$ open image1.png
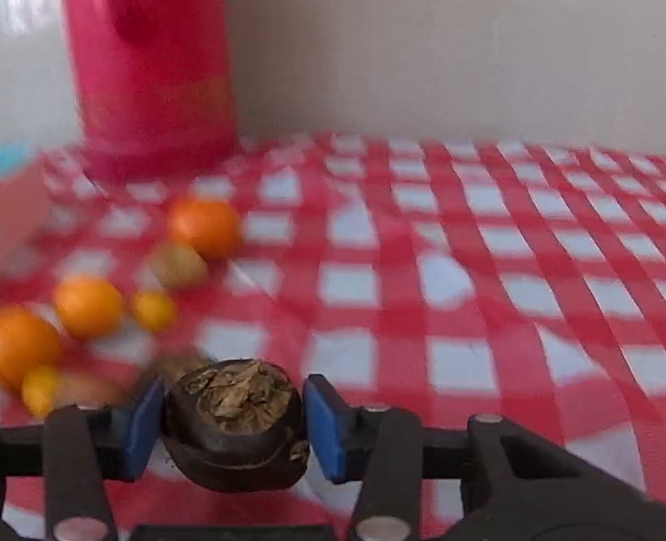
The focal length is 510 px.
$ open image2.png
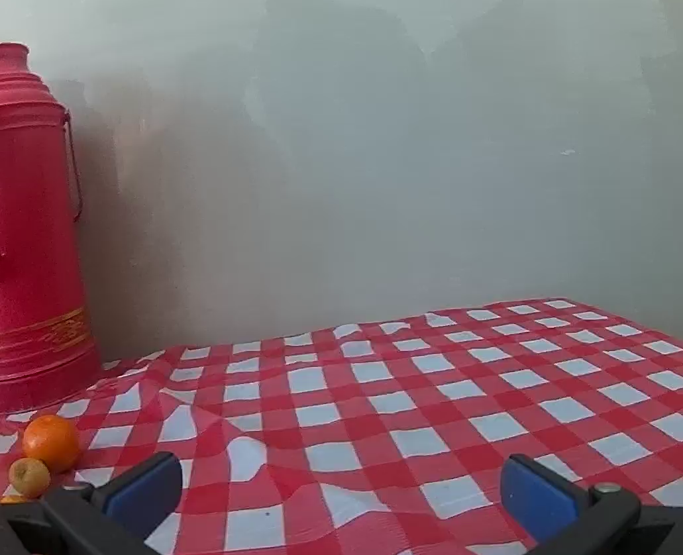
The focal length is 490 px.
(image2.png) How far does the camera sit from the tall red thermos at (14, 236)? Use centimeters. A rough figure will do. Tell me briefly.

Depth: 36 centimetres.

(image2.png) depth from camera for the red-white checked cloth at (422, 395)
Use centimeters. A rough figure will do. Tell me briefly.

I'd estimate 35 centimetres.

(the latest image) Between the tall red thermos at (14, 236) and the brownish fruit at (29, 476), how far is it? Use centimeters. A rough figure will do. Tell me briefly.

About 22 centimetres.

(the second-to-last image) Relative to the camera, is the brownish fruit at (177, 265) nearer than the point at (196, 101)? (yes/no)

Yes

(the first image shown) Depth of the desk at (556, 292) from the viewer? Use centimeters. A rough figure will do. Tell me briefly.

27 centimetres, roughly.

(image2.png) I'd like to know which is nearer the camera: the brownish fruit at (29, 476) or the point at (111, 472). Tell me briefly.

That's the brownish fruit at (29, 476).

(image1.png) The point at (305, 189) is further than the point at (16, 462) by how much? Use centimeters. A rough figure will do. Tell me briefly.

29 centimetres, approximately.

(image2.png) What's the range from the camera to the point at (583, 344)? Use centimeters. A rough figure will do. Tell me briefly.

It's about 42 centimetres away.

